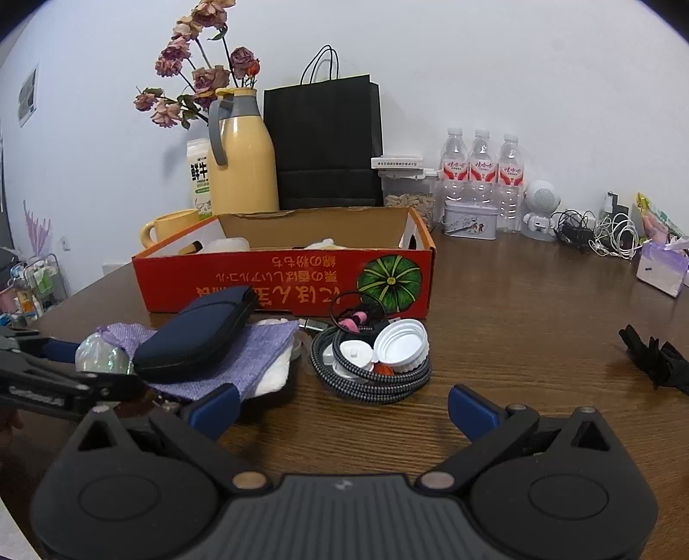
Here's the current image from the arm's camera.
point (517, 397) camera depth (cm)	20.0
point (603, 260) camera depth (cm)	47.4
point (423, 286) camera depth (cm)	28.4
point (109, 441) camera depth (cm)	6.6
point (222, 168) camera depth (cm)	51.6
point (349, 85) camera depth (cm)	51.8
